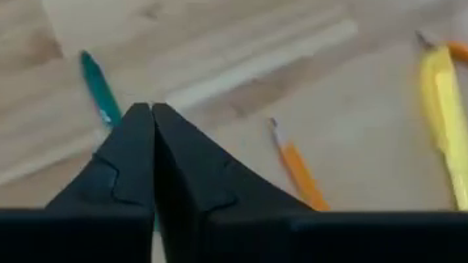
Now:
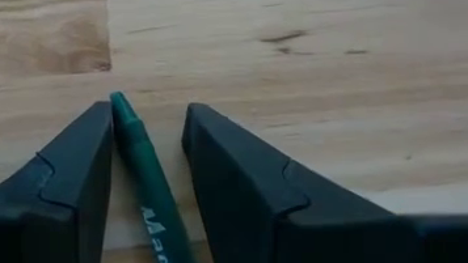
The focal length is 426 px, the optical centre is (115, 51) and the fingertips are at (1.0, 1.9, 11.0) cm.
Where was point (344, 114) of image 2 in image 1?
[190, 46]
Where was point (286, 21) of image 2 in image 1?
out of view
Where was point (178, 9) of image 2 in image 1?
[88, 9]
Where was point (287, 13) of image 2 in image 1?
out of view
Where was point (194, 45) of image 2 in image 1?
[102, 27]
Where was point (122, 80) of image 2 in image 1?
[71, 59]
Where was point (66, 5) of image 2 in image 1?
[22, 26]
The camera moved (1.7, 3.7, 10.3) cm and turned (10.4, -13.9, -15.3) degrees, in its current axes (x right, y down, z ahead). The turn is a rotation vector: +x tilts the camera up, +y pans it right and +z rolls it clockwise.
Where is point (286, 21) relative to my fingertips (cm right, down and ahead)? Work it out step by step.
Same point in image 1: out of view, so can't triangulate
Estimated depth ~ 10.3 cm
Right of the camera = (x - centre x) * depth / focal length = (286 - 115) * 10.3 / 426 = 4.1 cm
Down from the camera = (y - centre y) * depth / focal length = (21 - 51) * 10.3 / 426 = -0.7 cm
From the fingertips = (right, down, depth) - fingertips = (4.1, -0.7, 10.3) - (1.0, 1.9, 11.0) = (3.1, -2.6, -0.7) cm
Between the fingers? no
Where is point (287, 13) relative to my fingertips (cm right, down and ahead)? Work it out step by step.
Same point in image 1: out of view, so can't triangulate
Estimated depth ~ 10.4 cm
Right of the camera = (x - centre x) * depth / focal length = (287 - 115) * 10.4 / 426 = 4.2 cm
Down from the camera = (y - centre y) * depth / focal length = (13 - 51) * 10.4 / 426 = -0.9 cm
From the fingertips = (right, down, depth) - fingertips = (4.2, -0.9, 10.4) - (1.0, 1.9, 11.0) = (3.2, -2.8, -0.6) cm
Between the fingers? no
